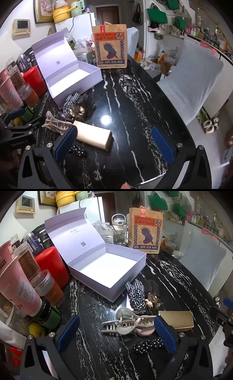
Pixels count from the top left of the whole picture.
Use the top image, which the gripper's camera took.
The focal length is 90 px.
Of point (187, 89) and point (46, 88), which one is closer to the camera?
point (46, 88)

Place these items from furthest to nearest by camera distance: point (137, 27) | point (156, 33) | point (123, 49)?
point (137, 27), point (156, 33), point (123, 49)

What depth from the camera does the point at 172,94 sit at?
652 millimetres

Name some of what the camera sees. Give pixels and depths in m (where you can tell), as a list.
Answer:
- gold box (93, 137): 0.181 m
- pale cover (193, 81)
- table (131, 101): 0.293 m

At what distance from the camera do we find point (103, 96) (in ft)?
1.056

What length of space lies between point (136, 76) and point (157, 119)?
0.225 meters

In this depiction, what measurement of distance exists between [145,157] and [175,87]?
0.713 meters

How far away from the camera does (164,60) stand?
1.626m

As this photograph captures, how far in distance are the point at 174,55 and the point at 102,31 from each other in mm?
2099

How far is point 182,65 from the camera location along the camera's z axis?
58.2 cm

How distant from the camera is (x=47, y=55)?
1.173 ft

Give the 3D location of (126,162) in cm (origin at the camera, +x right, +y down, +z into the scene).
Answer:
(2.7, 14.5, 16.9)

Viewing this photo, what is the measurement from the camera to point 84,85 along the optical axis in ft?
1.081

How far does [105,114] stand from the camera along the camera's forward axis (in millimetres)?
266

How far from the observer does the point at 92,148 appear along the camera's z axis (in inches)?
7.72

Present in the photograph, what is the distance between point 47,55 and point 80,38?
0.722 m

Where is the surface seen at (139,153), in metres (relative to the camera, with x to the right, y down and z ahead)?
(0.058, 0.130, 0.180)

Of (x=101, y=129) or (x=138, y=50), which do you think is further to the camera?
(x=138, y=50)
